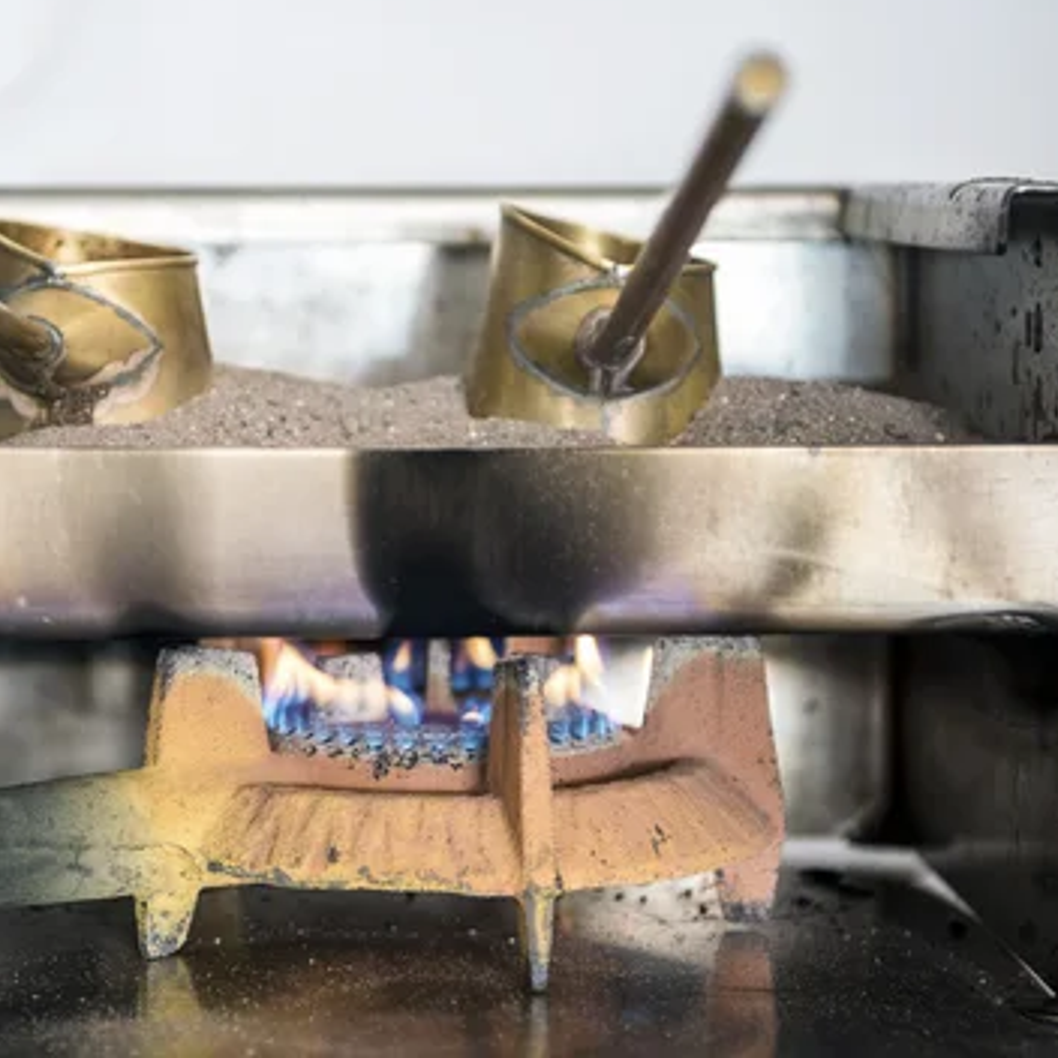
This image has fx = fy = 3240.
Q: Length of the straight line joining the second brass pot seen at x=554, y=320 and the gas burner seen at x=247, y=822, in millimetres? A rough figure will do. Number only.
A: 198
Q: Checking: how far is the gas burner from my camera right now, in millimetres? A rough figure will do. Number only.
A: 1039
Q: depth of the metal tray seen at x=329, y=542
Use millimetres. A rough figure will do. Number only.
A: 1000
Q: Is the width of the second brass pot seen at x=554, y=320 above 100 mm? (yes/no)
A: No.
